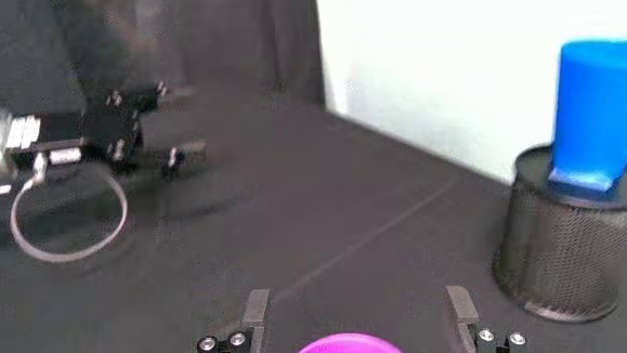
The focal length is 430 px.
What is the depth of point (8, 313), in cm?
33.9
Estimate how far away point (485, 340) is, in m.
0.138
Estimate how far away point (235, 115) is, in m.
0.681
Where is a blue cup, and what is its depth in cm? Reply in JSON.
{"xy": [612, 80], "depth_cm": 24.1}
